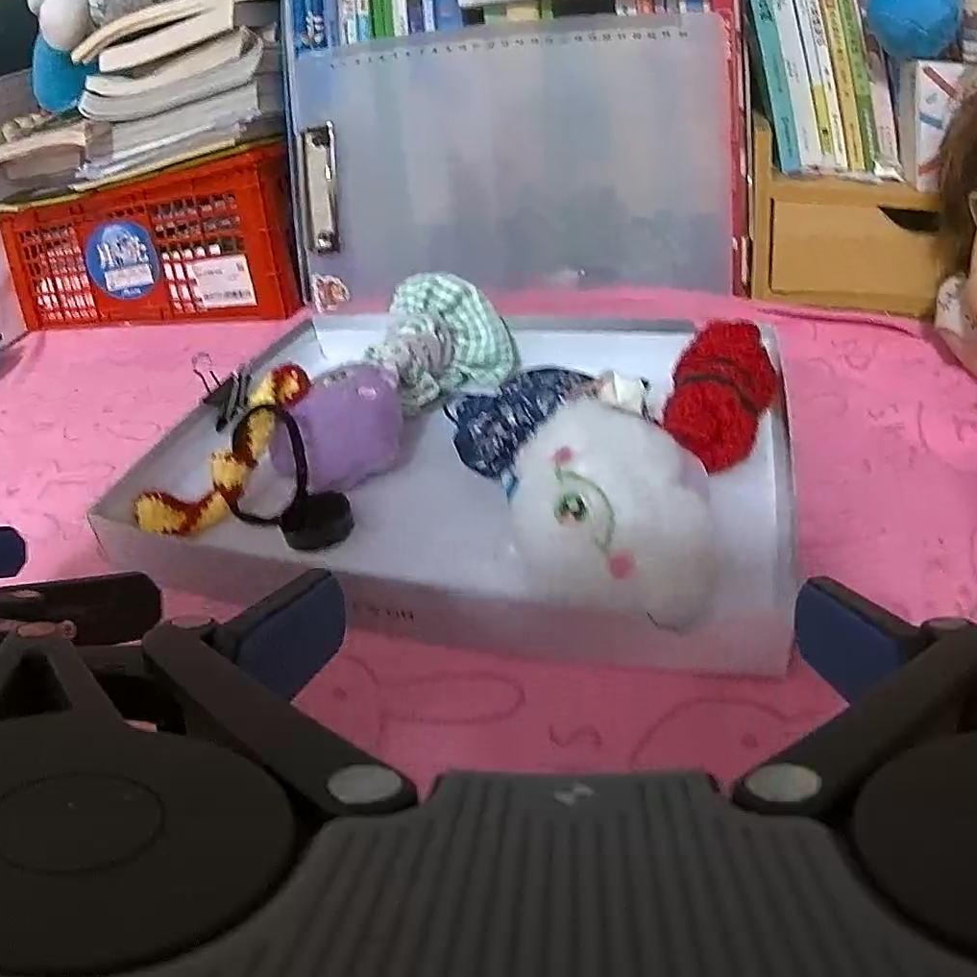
Prompt: Taking x as the pixel column, increasing rightward, which object would argmax over x return: the fluffy white plush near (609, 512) or the lilac pouch?
A) the fluffy white plush B) the lilac pouch
Response: A) the fluffy white plush

Prompt: In the camera image, which one lacks the other on its right side: the fluffy white plush or the lilac pouch?
A) the lilac pouch B) the fluffy white plush
Response: B) the fluffy white plush

